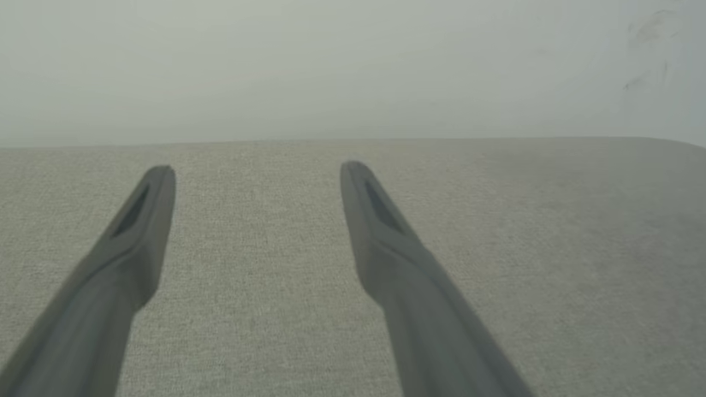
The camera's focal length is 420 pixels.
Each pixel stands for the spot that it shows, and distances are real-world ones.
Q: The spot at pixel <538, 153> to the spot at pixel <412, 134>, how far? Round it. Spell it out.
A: Twenty-four centimetres.
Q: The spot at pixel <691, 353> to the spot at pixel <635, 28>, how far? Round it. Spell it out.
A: Sixty-three centimetres.
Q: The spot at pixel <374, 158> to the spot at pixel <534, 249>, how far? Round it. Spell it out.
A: Sixteen centimetres.
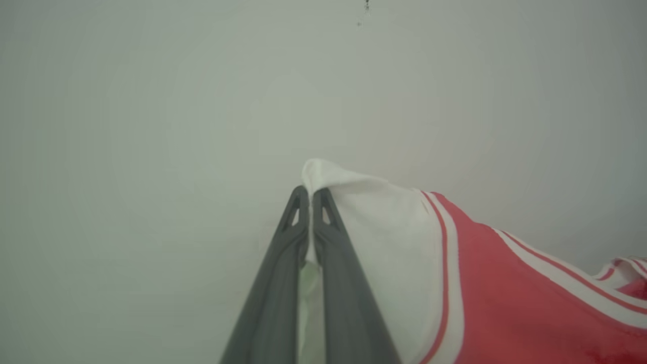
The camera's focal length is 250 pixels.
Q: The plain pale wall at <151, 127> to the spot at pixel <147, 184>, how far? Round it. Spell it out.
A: Six centimetres.
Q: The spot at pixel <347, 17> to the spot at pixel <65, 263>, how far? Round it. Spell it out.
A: Forty-one centimetres.
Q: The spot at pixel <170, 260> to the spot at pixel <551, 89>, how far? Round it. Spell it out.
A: Fifty-five centimetres.
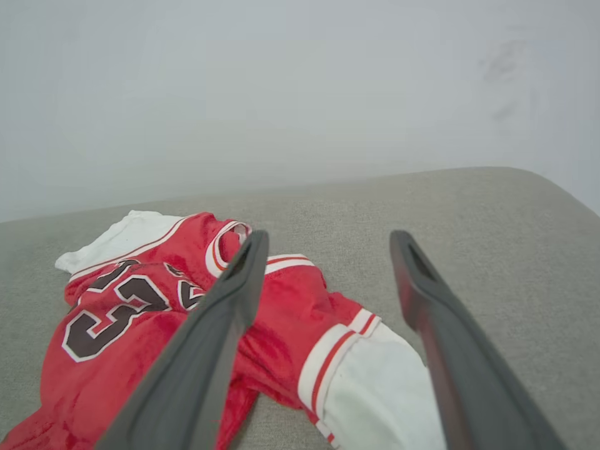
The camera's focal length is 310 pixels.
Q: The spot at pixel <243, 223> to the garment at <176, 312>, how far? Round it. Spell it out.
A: Sixteen centimetres.
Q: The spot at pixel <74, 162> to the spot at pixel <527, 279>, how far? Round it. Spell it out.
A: Eighty-one centimetres.
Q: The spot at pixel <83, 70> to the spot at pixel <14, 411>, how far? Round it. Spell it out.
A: Fifty-six centimetres.
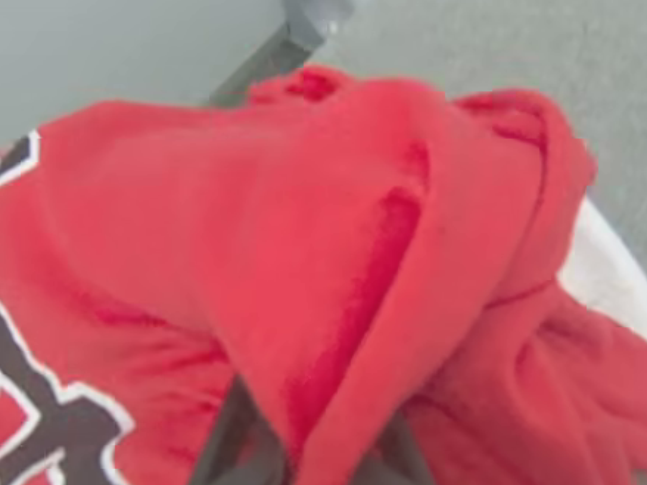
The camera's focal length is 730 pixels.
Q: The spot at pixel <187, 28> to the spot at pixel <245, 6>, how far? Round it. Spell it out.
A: Six centimetres.
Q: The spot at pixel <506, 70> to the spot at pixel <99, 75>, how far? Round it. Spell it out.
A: Thirty-seven centimetres.
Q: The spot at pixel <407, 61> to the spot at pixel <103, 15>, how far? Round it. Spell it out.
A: Thirty-one centimetres.
